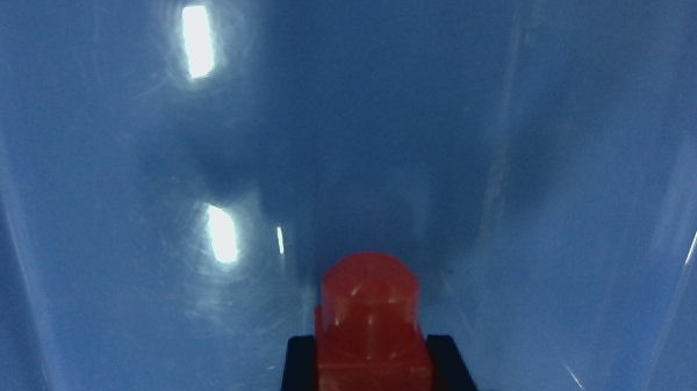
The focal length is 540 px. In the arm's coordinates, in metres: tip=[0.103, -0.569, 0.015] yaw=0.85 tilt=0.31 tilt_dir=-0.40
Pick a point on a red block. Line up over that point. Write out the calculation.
Red block: at (373, 356)
Where the gripper would land: (370, 369)
Gap right in the image ≈ -0.002 m
Gap up in the image ≈ 0.019 m
Image right, in the arm's axes = (cos(yaw), sin(yaw)) = (cos(0.85), sin(0.85)) = (0.660, 0.751)
Image up, in the arm's axes = (-sin(yaw), cos(yaw)) = (-0.751, 0.660)
Move = gap right × image right + gap up × image up = -0.002 × (0.660, 0.751) + 0.019 × (-0.751, 0.660) = (-0.016, 0.011) m
New position = tip + move = (0.103, -0.569) + (-0.016, 0.011) = (0.087, -0.558) m
Length of the move = √((-0.016)² + 0.011²) = 0.019 m
Lined up already (within 0.02 m)? 0.019 < 0.02, so yes
